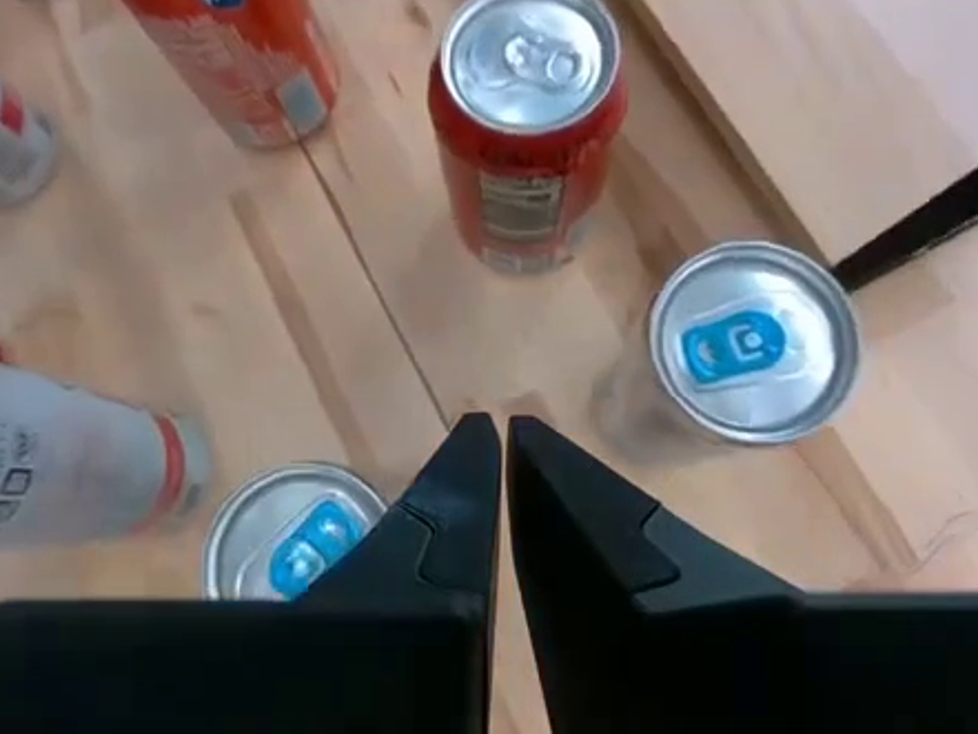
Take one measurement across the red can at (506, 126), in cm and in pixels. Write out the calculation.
Actual size ≈ 5.8 cm
Edge pixels: (437, 135), (624, 112)
Apparent size = √((624 - 437)² + (135 - 112)²) = 188 px
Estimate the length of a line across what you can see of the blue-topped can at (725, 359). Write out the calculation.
Actual size ≈ 5.1 cm
Edge pixels: (715, 246), (734, 444)
Apparent size = √((734 - 715)² + (444 - 246)²) = 199 px
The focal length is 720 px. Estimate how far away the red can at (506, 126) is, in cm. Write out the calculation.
Depth = focal length × actual size / apparent size = 720 × 5.8 / 188 = 22.2 cm
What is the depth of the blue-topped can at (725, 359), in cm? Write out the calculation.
Depth = focal length × actual size / apparent size = 720 × 5.1 / 199 = 18.5 cm
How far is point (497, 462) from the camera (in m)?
0.087
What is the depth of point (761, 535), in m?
0.293
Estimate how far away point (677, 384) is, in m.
0.181
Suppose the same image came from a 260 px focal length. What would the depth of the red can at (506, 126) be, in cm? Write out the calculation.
Depth = focal length × actual size / apparent size = 260 × 5.8 / 188 = 8.0 cm
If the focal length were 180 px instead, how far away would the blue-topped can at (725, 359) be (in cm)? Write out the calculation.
Depth = focal length × actual size / apparent size = 180 × 5.1 / 199 = 4.6 cm
